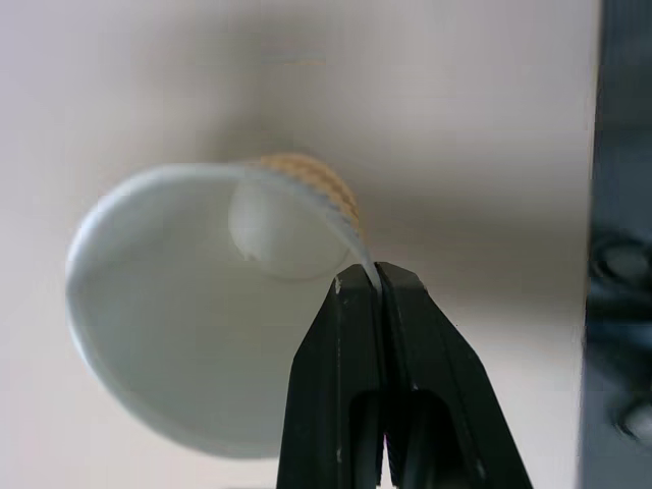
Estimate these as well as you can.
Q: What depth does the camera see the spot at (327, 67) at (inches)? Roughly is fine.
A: 8
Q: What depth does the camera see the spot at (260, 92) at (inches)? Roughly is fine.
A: 8
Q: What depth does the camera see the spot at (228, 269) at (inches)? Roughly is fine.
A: 6
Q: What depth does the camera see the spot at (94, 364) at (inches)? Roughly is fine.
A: 3
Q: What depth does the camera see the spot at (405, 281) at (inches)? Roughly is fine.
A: 3
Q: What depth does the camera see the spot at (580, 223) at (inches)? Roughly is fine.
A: 8
